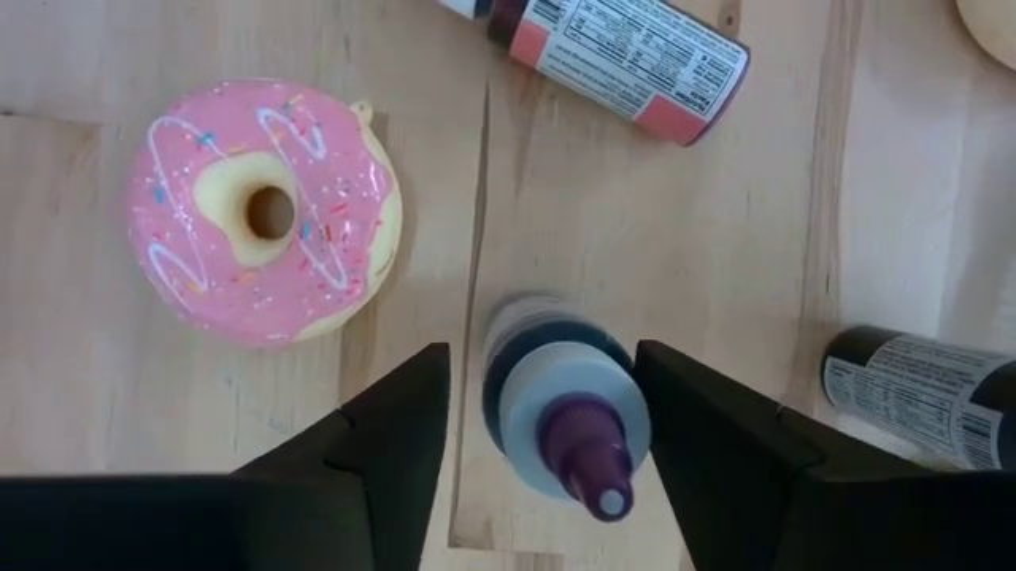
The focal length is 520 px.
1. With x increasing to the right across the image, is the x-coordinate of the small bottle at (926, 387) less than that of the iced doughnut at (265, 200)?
no
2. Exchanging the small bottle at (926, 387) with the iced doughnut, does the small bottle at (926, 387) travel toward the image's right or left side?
left
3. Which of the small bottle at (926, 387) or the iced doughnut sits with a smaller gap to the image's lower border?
the small bottle
